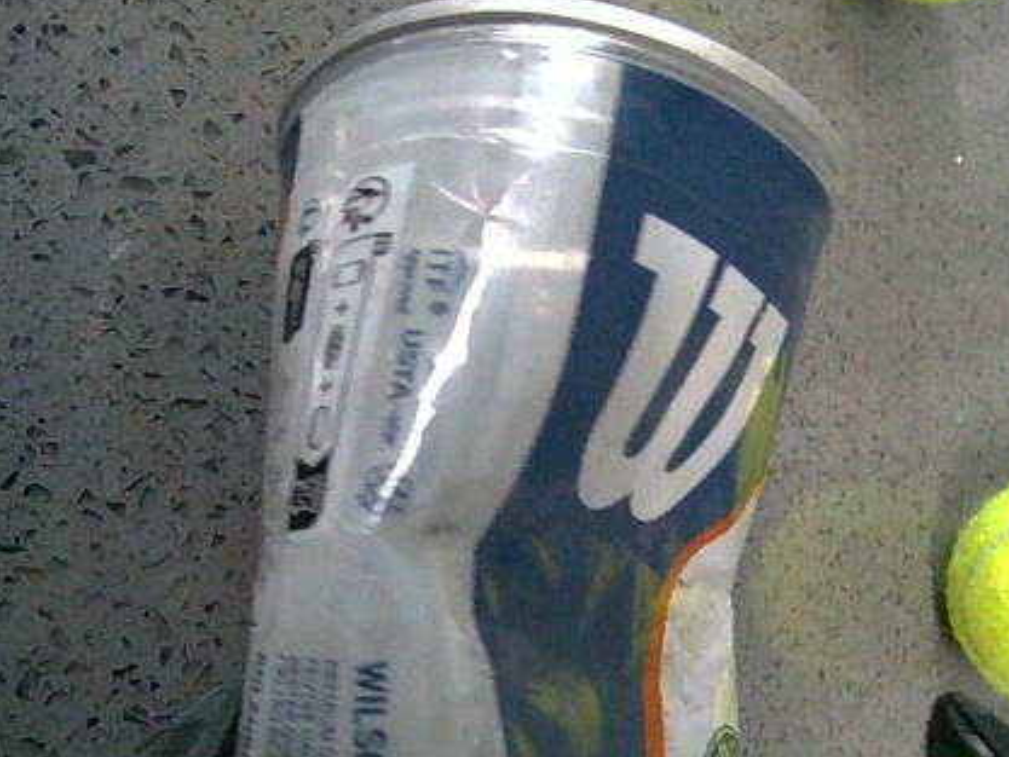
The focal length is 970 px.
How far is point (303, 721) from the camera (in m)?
0.080
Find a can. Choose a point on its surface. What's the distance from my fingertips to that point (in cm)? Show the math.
Where the fingertips would meet: pixel (570, 716), depth: about 10.0 cm
Can: pixel (560, 204), depth: about 8.4 cm
Ahead = object depth - fingertip depth = 8.4 - 10.0 = -1.6 cm
Right of the fingertips: about -0.2 cm
Down from the fingertips: about -4.8 cm
Straight-line distance = sqrt(ahead^2 + right^2 + down^2) = sqrt((-1.6)^2 + (-0.2)^2 + (-4.8)^2) = 5.1 cm
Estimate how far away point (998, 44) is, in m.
0.316
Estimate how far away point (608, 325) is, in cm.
8.5
